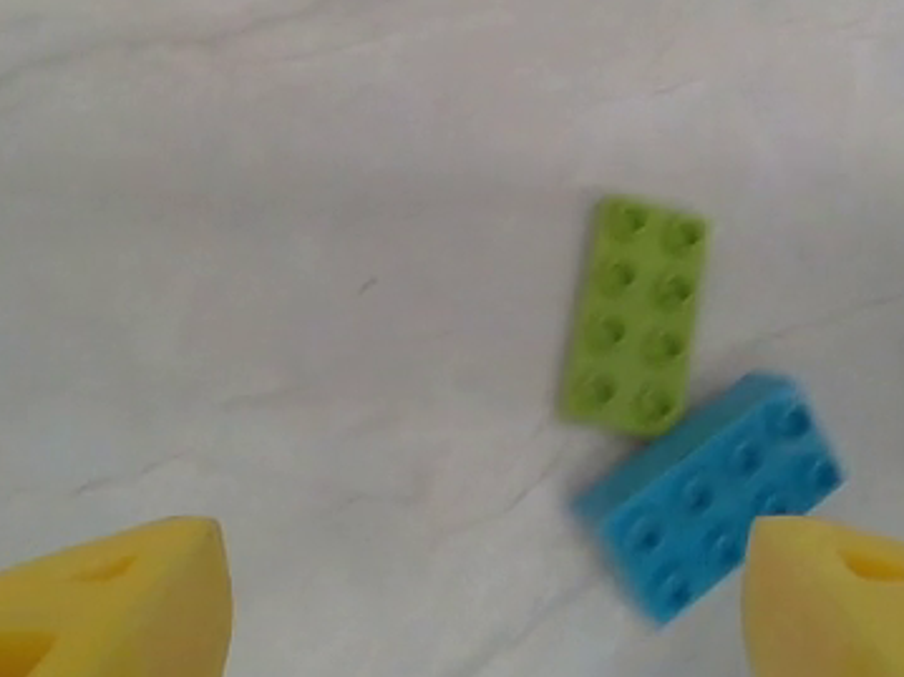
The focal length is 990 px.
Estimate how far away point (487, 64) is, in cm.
29.8
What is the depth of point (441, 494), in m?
0.255
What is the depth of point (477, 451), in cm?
26.0
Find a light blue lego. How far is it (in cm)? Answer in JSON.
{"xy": [708, 492], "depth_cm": 24.0}
